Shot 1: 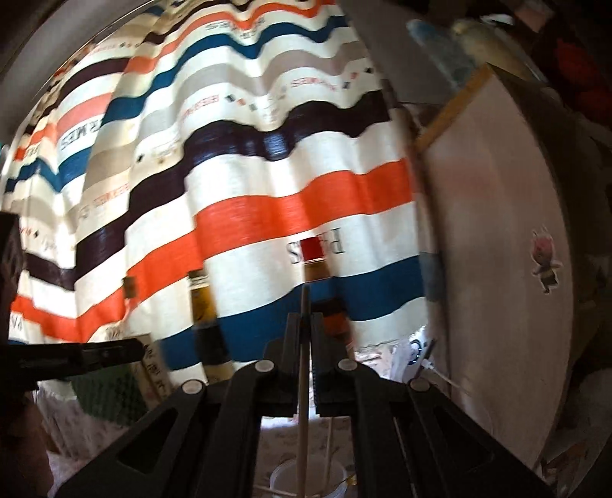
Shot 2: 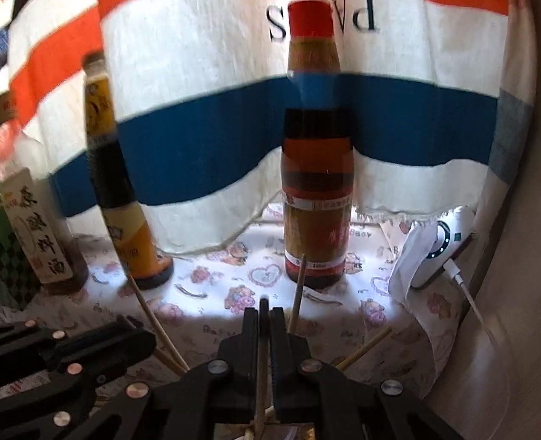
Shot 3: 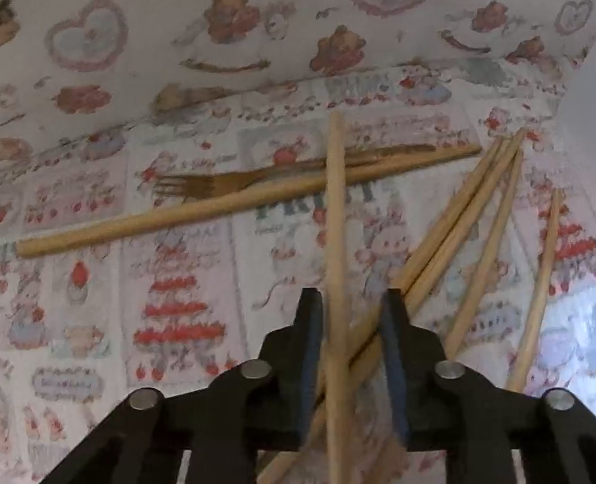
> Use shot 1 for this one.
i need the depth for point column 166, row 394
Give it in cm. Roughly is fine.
29 cm
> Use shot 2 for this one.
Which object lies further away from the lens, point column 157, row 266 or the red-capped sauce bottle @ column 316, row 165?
point column 157, row 266
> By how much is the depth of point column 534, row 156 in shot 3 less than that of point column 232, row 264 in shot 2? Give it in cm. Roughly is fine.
13 cm
